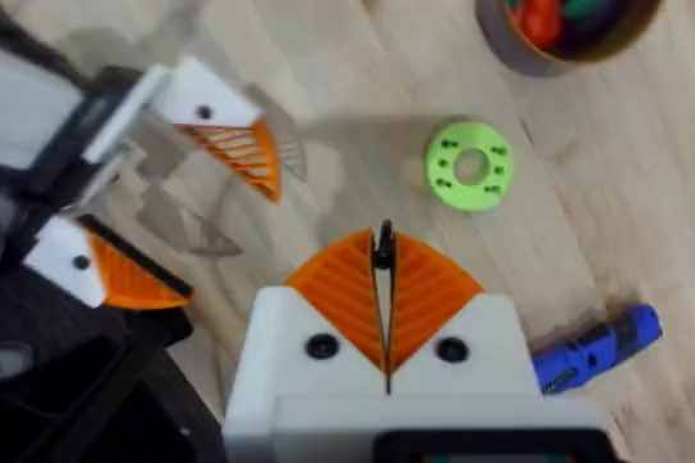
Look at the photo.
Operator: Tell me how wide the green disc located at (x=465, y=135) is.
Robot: approximately 8.8 cm
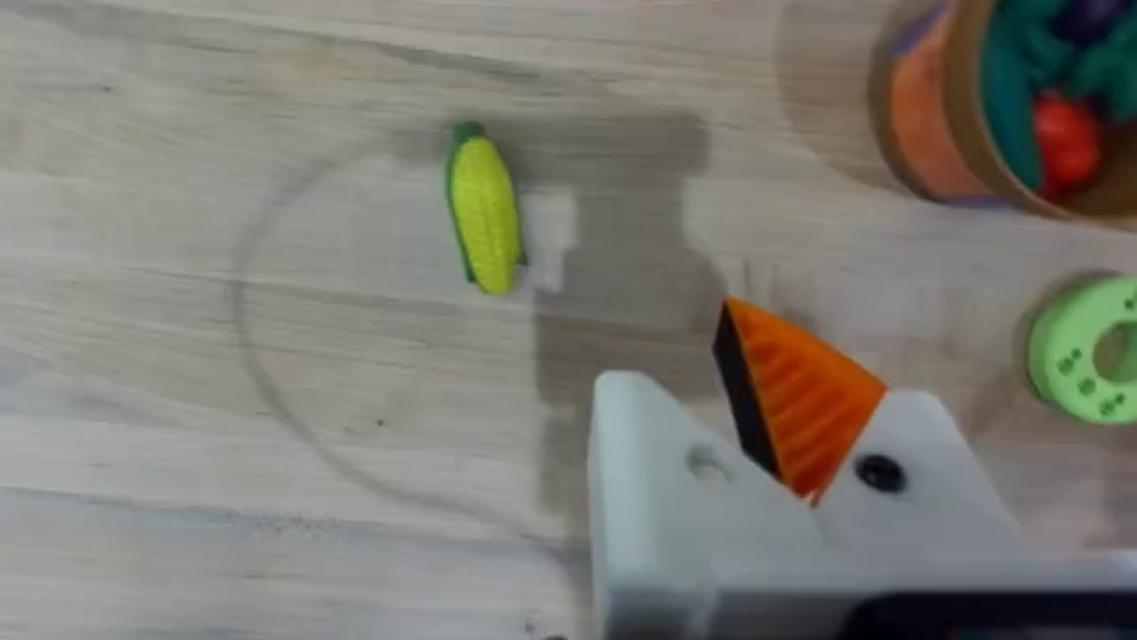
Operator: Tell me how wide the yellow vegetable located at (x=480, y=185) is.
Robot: approximately 3.3 cm
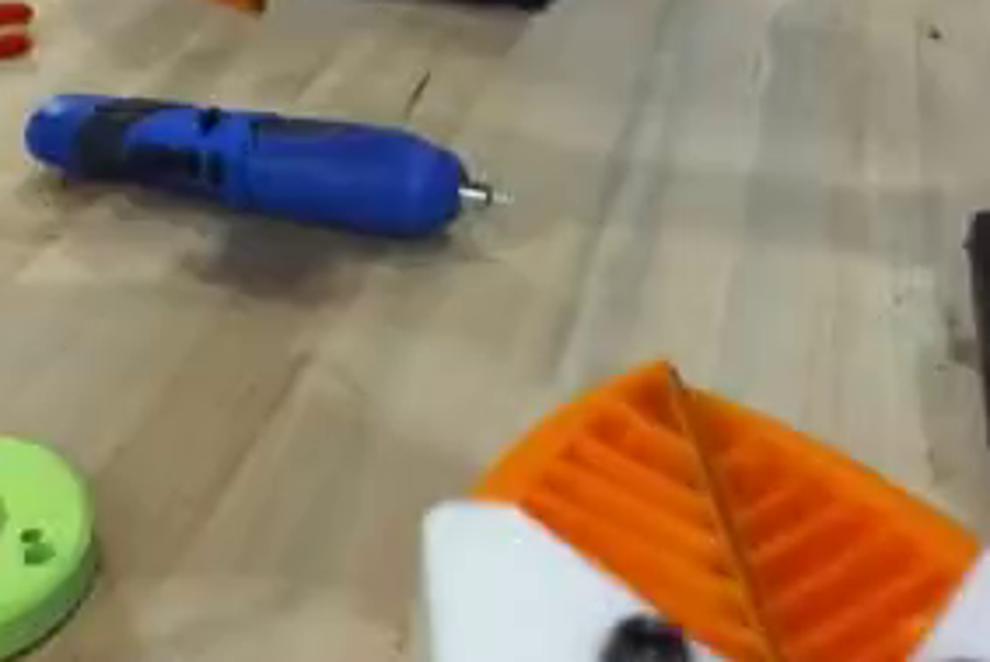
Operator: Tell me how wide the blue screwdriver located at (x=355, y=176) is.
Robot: approximately 4.4 cm
